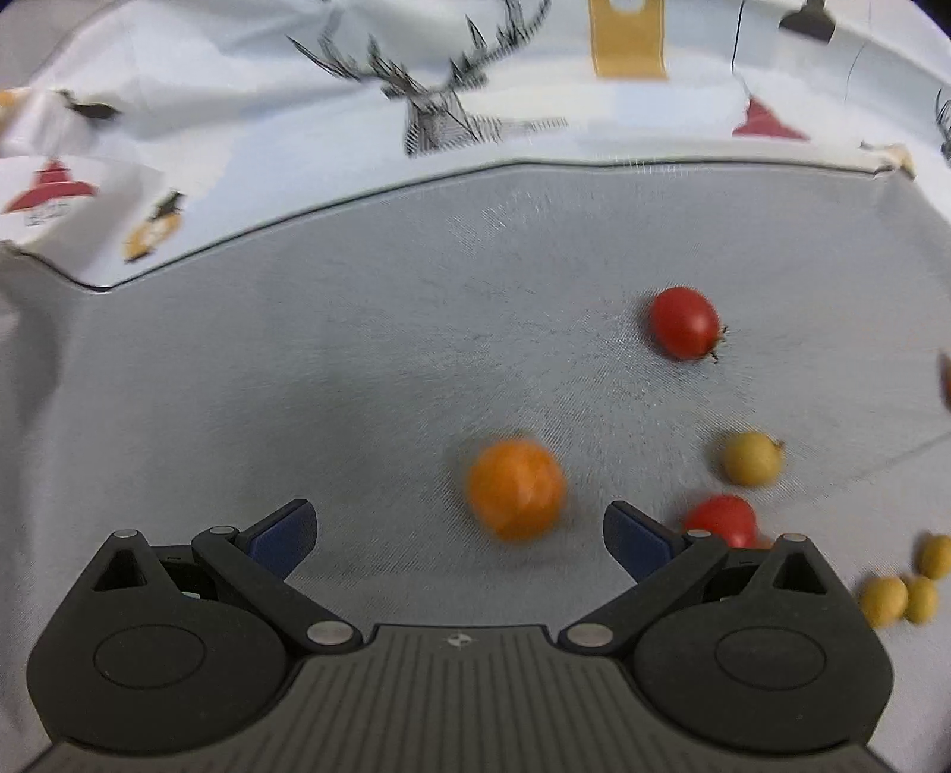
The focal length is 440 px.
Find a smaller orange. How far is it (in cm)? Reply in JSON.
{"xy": [516, 481], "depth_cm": 15.4}
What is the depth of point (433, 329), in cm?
20.3
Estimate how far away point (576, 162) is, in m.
0.23
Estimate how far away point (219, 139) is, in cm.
27.0
